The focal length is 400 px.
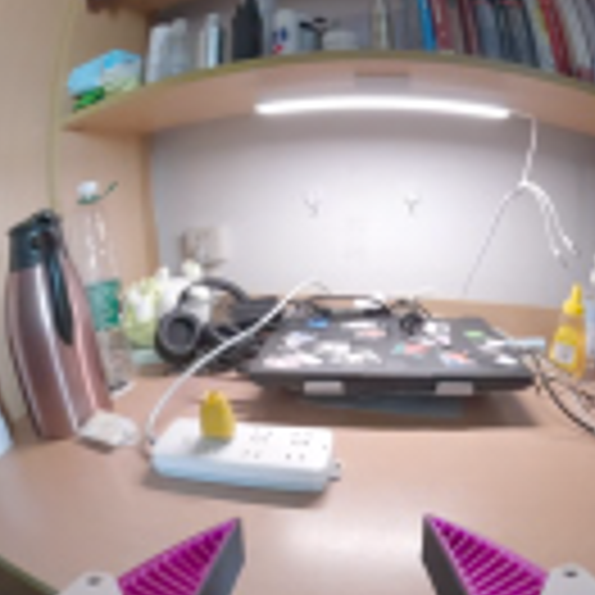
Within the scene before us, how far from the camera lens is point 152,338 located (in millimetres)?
682

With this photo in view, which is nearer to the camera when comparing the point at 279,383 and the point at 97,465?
the point at 97,465

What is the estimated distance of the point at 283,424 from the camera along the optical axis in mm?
453

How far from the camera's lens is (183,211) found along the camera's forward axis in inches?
37.31

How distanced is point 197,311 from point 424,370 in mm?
424

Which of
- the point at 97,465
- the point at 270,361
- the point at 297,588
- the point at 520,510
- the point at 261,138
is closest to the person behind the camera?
the point at 297,588

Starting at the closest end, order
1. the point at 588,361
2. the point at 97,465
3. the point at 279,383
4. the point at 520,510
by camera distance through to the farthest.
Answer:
1. the point at 520,510
2. the point at 97,465
3. the point at 279,383
4. the point at 588,361

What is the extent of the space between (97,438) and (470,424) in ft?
1.471

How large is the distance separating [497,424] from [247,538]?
1.062 ft

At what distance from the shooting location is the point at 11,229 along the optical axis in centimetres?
39.3

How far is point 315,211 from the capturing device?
2.913 feet

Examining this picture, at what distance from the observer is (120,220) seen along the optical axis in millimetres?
755

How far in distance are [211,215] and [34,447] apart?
0.667m

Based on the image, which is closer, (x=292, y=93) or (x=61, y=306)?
(x=61, y=306)

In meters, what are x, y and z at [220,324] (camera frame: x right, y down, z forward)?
(-0.127, 0.042, 0.645)

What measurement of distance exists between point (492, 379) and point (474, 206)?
518 millimetres

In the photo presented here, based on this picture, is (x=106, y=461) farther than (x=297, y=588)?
Yes

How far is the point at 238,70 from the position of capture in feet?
1.548

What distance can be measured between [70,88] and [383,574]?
82.2 centimetres

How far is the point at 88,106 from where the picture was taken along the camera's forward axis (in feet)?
1.875

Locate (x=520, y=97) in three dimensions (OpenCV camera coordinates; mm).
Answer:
(335, -337, 494)

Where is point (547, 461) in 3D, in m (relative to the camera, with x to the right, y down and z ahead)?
(0.269, 0.165, 0.339)

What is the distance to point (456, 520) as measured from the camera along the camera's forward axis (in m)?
0.278
